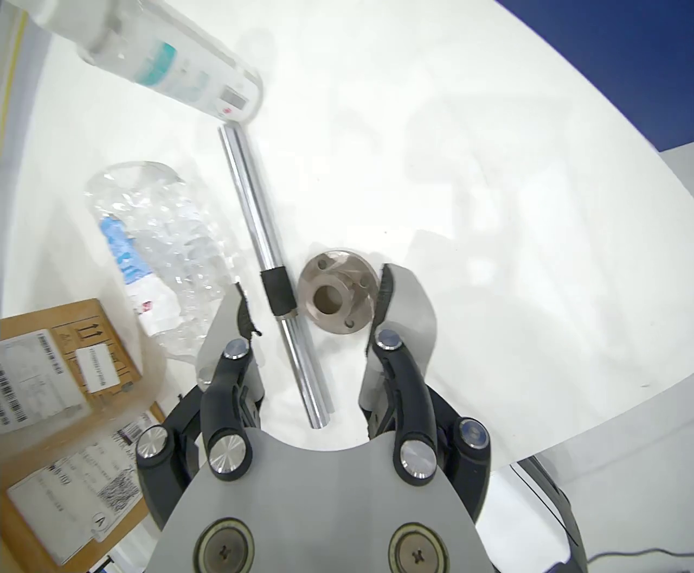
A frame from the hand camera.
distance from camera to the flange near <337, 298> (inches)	6.4
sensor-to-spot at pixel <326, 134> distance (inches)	6.5
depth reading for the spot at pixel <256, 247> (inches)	7.4
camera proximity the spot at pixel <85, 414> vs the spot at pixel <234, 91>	spot at pixel <234, 91>
